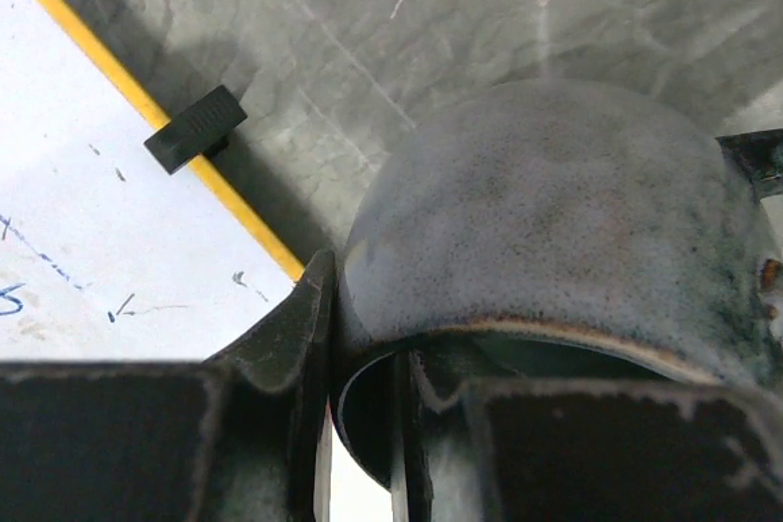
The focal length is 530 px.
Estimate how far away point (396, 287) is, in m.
0.093
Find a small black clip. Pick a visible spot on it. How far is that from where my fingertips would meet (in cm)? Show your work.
Where the fingertips would meet: pixel (374, 268), depth ≈ 14.9 cm
Small black clip: pixel (201, 130), depth ≈ 16.3 cm
Forward = object depth - fingertip depth = 16.3 - 14.9 = 1.4 cm
Right of the fingertips ≈ -5.3 cm
Down from the fingertips ≈ -4.1 cm
Straight-line distance = √(forward² + right² + down²) = √(1.4² + (-5.3)² + (-4.1)²) = 6.8 cm
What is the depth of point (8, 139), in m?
0.168
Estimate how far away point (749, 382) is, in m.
0.075
